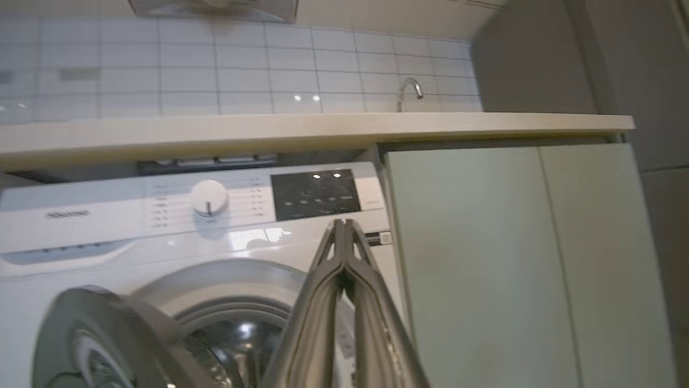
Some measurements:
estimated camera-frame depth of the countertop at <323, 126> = 17.6 inches
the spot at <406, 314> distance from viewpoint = 17.2 inches
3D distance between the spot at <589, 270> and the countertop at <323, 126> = 25.4 inches
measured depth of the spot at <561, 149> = 23.2 inches
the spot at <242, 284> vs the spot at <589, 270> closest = the spot at <242, 284>
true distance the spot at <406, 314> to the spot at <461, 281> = 4.6 inches
